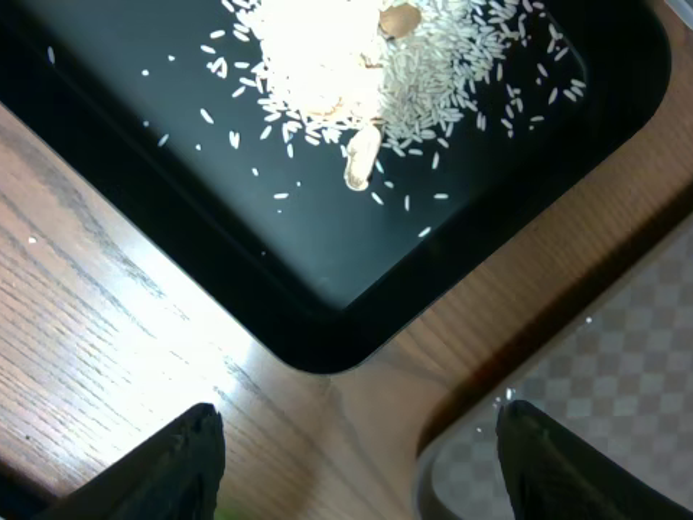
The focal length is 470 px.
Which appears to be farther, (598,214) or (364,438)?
(364,438)

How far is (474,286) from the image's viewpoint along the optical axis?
8.99 inches

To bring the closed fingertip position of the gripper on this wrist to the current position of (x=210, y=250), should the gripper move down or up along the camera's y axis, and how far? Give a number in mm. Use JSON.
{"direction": "up", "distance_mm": 38}

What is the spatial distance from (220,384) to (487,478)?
0.509 feet

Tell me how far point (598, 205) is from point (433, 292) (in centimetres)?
9.5

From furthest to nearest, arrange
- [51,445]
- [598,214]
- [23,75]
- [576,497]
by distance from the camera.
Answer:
[51,445] > [598,214] > [23,75] > [576,497]

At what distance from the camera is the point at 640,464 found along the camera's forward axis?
256 millimetres

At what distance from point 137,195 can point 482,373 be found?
0.18 m

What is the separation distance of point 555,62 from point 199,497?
0.673 ft

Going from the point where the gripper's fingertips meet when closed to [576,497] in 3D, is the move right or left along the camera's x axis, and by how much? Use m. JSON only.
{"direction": "right", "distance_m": 0.031}

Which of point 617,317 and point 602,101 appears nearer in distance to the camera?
point 602,101

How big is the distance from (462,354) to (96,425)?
0.643 ft

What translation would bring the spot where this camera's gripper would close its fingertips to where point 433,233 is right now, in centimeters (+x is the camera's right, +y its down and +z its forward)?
(3.9, -4.6, 12.2)

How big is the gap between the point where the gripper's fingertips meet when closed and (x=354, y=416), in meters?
0.16

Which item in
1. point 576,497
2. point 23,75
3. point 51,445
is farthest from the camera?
point 51,445

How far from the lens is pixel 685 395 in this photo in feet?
0.80

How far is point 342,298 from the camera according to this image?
227mm

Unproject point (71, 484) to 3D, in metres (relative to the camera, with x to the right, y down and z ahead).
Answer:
(-0.152, 0.124, 0.260)

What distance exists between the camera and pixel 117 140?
0.662 feet

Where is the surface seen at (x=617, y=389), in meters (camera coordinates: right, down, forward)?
(0.143, 0.068, 0.242)

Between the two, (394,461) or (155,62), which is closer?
(155,62)

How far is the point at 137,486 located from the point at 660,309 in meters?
0.25

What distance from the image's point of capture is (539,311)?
232 mm

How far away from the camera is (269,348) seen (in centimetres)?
18.7

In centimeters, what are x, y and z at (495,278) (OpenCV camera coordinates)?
(7.3, 0.9, 22.7)

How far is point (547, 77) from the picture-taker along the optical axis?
19.9cm

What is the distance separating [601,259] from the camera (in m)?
0.22
